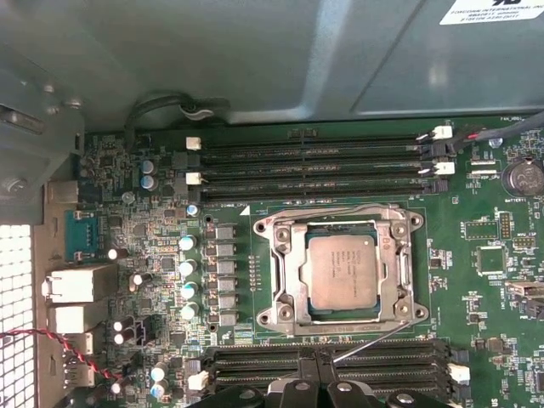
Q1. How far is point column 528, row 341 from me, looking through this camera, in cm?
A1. That's 20.2 centimetres.

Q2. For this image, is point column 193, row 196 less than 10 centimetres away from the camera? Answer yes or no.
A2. no

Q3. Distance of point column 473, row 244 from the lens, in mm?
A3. About 204 millimetres.

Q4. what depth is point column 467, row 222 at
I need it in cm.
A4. Roughly 20.5 centimetres.

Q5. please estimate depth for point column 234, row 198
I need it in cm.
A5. Roughly 20.6 centimetres from the viewpoint.

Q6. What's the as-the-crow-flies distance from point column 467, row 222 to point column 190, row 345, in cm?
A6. Somewhere around 18.5 centimetres.

